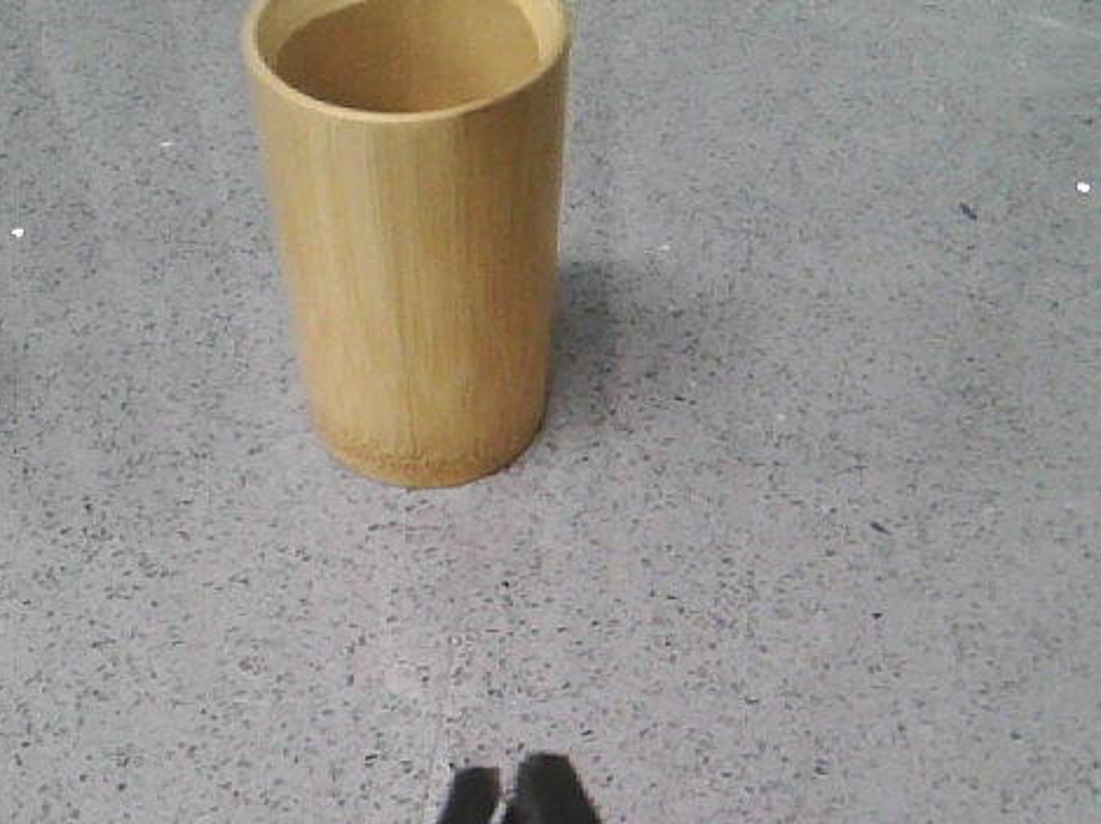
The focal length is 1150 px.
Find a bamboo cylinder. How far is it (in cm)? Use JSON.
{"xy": [411, 115], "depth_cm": 26.1}
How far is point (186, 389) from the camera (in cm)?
38.4
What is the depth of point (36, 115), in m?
0.481
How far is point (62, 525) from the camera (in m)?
0.347
